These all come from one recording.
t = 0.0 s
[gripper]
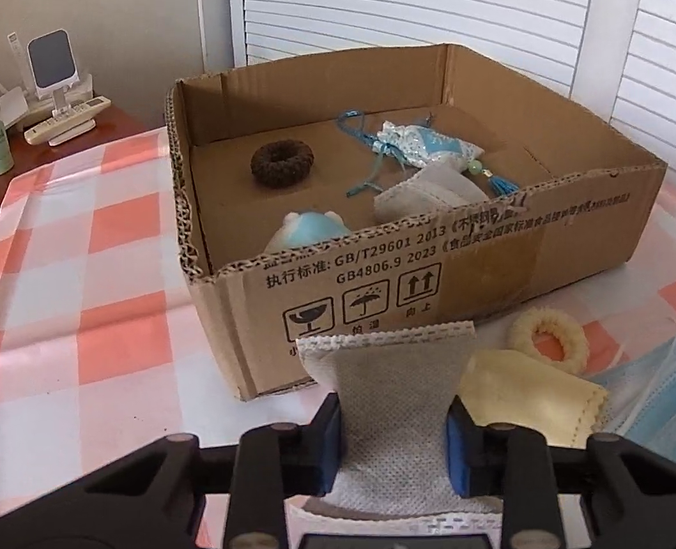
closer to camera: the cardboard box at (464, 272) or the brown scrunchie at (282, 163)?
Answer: cardboard box
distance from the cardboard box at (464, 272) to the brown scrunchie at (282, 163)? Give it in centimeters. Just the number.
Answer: 15.6
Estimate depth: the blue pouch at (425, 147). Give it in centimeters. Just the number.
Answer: 30.5
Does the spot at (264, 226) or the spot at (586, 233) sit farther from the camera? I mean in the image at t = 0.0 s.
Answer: spot at (264, 226)
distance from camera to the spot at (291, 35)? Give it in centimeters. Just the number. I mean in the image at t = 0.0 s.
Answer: 80.6
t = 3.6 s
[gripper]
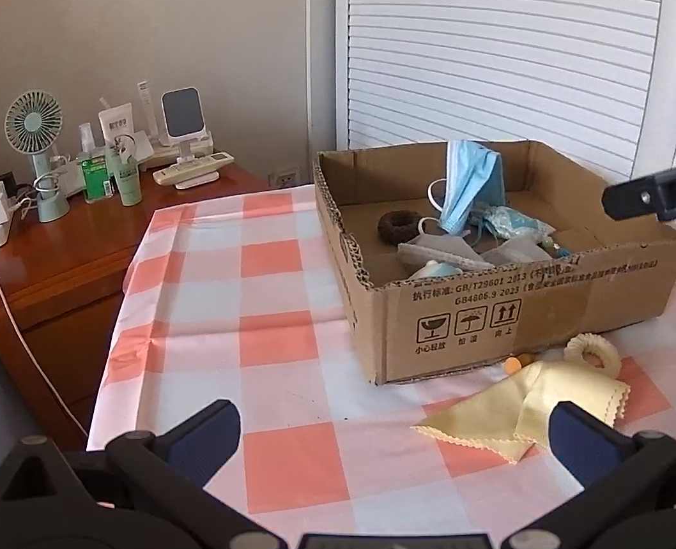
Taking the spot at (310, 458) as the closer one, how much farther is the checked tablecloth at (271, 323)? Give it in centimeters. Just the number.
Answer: 10.0
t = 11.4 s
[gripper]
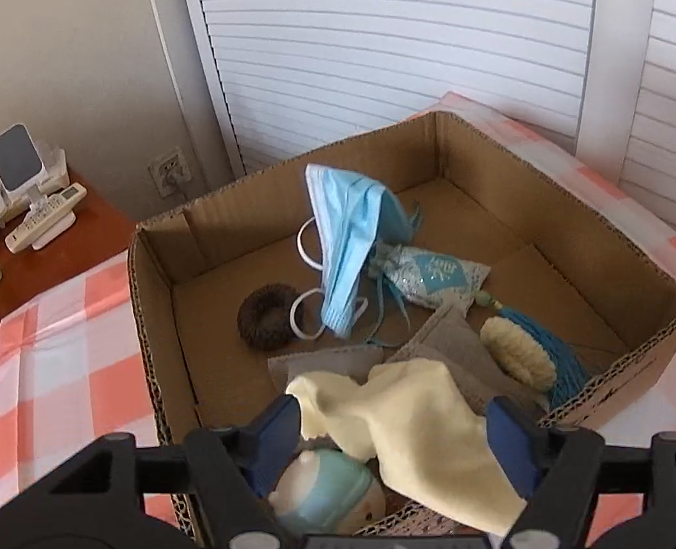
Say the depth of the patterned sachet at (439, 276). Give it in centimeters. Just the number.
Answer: 27.8
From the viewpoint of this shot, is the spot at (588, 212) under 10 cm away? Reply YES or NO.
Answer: NO.
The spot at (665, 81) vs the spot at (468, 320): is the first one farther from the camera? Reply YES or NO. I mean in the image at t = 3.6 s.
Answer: YES.
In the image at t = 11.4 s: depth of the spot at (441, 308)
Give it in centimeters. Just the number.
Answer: 26.3
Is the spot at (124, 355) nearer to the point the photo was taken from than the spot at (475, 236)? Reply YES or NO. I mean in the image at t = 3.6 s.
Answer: YES.
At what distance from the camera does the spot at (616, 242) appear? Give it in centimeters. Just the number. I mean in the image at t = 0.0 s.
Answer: 24.2
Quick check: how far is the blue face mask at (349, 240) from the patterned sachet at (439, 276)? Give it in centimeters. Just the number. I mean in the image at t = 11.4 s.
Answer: 5.9
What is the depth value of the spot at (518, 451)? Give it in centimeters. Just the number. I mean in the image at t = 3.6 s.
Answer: 24.3
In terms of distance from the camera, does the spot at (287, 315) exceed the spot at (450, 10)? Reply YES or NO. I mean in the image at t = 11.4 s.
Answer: NO.
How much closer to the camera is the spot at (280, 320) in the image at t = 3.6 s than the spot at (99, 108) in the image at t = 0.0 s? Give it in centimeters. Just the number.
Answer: 23.8
